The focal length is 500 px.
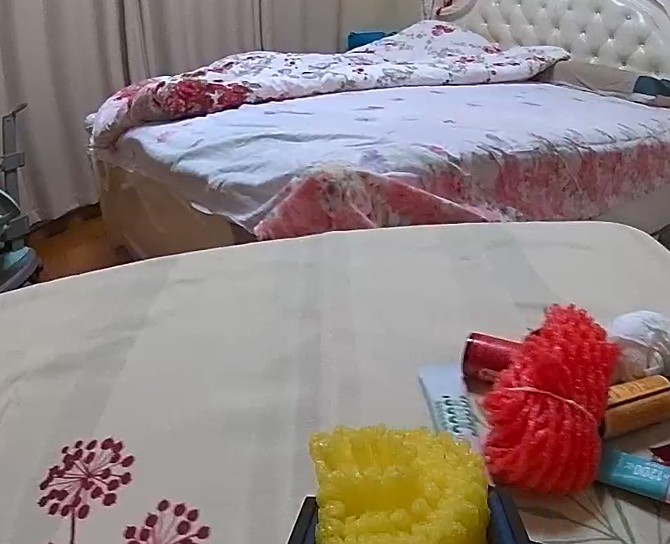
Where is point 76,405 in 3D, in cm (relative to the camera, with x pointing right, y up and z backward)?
(-15.8, -7.0, -26.6)

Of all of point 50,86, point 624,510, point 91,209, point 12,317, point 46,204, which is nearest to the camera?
point 624,510

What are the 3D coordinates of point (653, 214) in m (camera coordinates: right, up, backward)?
(0.922, 0.218, -1.274)

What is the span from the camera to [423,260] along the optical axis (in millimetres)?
378

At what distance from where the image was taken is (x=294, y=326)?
1.031 ft

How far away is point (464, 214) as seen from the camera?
2.304 feet

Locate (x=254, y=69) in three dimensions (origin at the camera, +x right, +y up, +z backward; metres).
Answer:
(-0.329, 0.807, -1.848)

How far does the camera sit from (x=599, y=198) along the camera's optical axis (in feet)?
3.393

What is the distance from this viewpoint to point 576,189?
96.8 centimetres

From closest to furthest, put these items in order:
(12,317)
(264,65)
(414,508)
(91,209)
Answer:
(414,508)
(12,317)
(264,65)
(91,209)

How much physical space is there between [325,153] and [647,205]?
101.1 cm

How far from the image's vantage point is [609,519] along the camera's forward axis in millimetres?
165

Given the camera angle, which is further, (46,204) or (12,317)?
(46,204)

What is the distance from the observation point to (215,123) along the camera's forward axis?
1.114 metres

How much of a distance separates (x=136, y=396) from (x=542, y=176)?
0.819 meters

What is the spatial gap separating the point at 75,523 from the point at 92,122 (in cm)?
195.3

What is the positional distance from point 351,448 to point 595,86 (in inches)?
81.24

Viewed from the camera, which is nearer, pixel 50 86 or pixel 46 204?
pixel 50 86

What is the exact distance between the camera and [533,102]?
127.4cm

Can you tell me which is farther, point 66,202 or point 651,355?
point 66,202

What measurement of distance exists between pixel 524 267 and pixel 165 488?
0.946ft

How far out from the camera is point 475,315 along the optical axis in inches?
12.13

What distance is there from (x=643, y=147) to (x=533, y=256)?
0.994 metres
